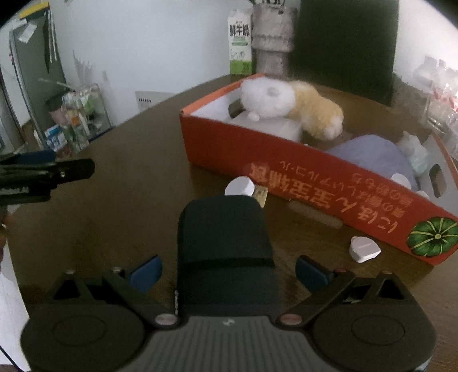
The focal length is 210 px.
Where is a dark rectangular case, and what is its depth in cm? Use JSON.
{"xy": [226, 246], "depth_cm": 13.2}
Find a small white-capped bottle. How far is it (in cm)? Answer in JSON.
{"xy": [240, 186], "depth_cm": 20.8}
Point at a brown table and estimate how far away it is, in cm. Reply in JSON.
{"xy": [120, 186], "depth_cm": 25.1}
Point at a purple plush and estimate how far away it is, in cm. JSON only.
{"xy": [378, 160], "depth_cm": 21.1}
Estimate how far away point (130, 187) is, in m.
0.25
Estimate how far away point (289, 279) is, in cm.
16.1
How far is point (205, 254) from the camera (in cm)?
12.9
